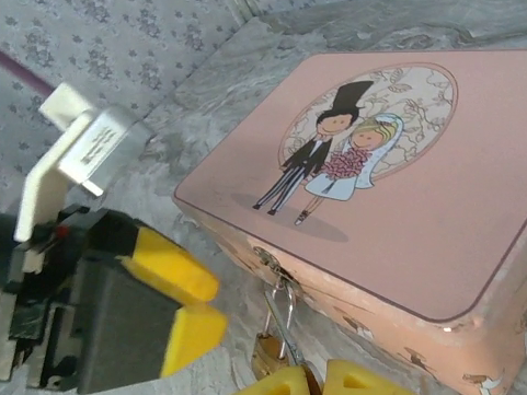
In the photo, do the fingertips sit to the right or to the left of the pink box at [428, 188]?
left
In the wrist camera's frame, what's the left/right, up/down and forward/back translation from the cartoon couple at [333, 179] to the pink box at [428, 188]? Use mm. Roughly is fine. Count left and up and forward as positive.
-44, -8, -37
